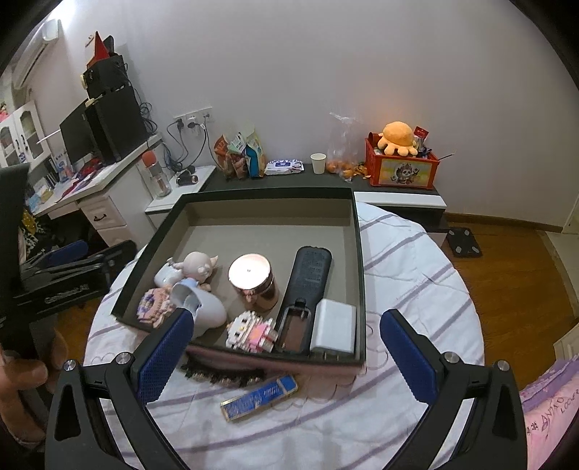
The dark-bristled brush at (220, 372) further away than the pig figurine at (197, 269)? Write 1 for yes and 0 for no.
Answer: 0
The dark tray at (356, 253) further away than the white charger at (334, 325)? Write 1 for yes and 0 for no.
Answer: 1
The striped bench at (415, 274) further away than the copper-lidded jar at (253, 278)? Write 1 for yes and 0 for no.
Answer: 1
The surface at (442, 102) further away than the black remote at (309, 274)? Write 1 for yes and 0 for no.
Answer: 1
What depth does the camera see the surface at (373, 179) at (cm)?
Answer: Roughly 87.1 cm.
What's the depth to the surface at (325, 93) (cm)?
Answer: Roughly 79.7 cm.
